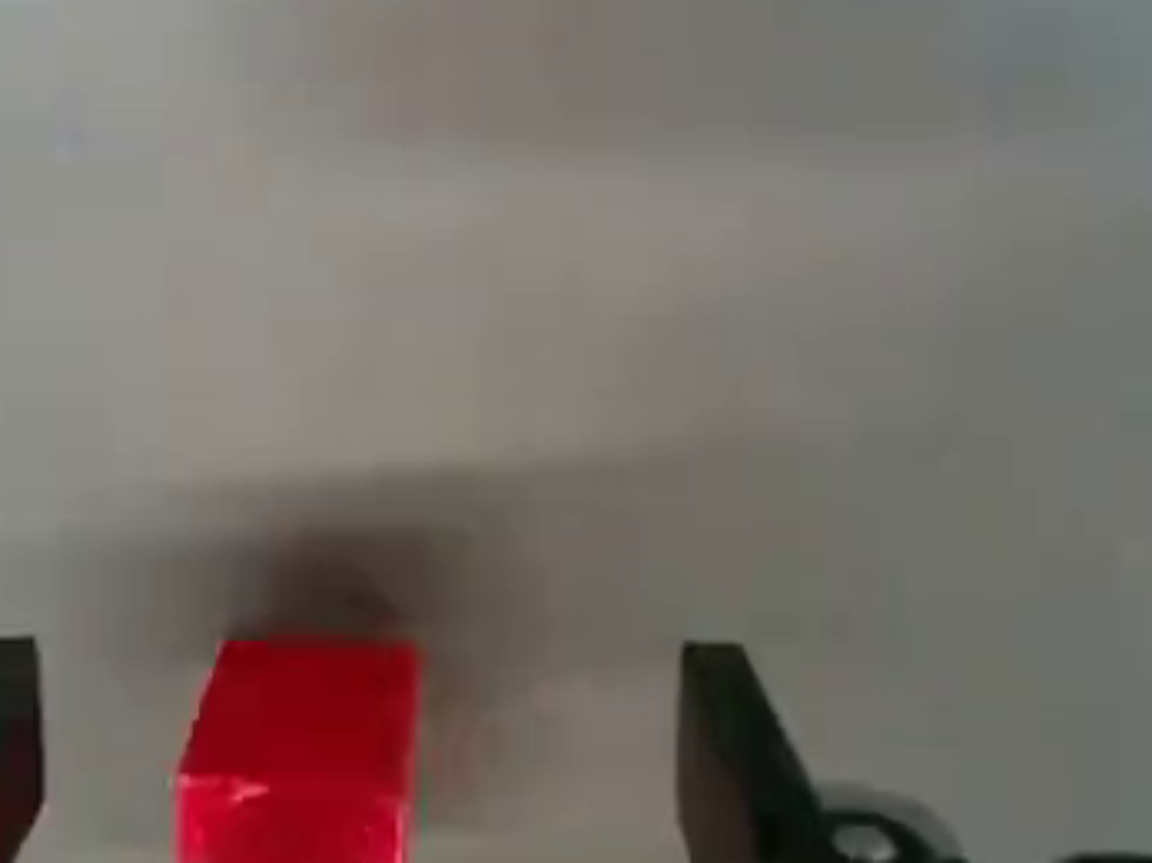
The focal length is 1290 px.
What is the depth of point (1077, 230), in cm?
17.8
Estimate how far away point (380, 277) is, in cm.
18.1
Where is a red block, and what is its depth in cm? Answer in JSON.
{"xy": [303, 821], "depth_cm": 15.9}
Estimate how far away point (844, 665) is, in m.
0.193
